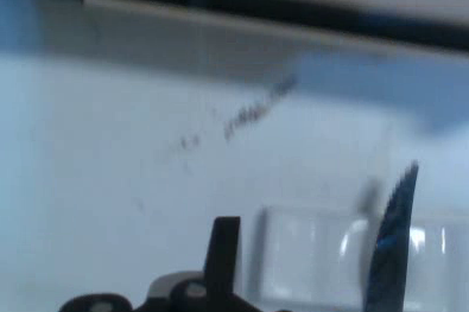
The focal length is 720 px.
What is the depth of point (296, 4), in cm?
27.9
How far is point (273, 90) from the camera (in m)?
0.348
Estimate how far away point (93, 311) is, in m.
0.122
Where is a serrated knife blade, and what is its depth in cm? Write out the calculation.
Position in the image: (391, 246)
Edge pixels: (372, 257), (408, 261)
Size in the image = sqrt((408 - 372)^2 + (261 - 257)^2) = 36 px
True size ≈ 1.5 cm
Distance from the camera = focal length * true size / size in the image = 720 * 1.5 / 36 = 30.0 cm
